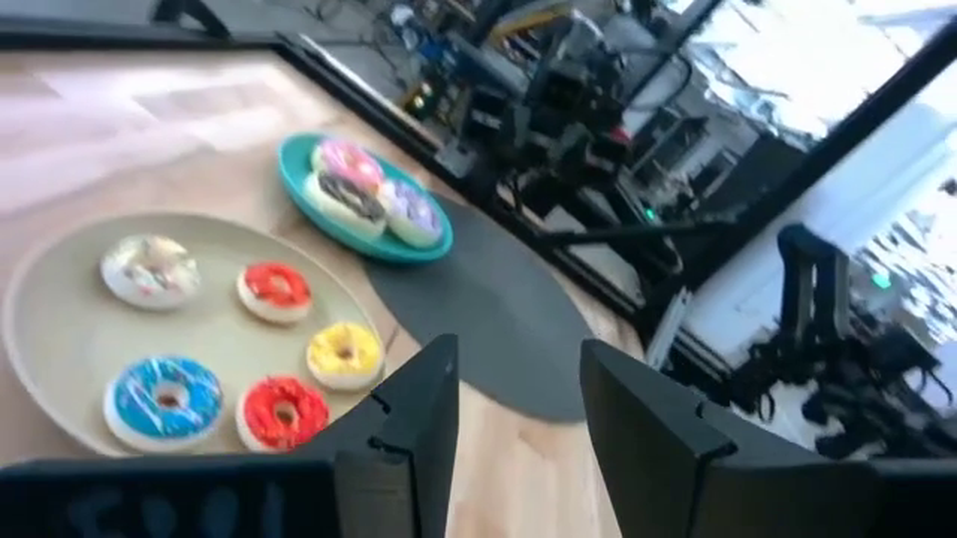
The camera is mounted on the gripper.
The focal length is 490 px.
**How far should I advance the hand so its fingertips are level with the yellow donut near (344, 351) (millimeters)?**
155 mm

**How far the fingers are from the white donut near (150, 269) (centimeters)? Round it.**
24 cm

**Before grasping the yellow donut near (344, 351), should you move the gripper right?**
No

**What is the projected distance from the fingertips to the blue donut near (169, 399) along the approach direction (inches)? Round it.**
3 in

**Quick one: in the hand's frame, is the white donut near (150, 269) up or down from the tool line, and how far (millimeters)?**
30 mm down

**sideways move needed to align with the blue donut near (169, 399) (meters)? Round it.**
0.15 m left

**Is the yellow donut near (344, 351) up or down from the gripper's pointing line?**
Down

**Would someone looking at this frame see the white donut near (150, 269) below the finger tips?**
No

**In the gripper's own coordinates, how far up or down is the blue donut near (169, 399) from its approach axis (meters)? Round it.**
0.07 m down

